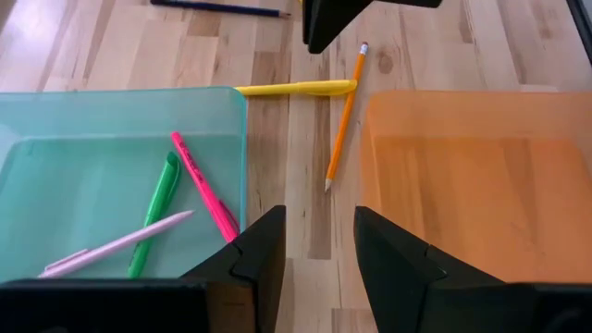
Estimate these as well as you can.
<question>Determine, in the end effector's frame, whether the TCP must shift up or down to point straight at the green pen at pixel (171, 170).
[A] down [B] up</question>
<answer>A</answer>
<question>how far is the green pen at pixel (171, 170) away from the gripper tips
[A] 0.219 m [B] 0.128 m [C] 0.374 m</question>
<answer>A</answer>
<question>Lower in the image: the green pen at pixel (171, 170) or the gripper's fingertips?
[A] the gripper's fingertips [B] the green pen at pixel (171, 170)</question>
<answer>A</answer>
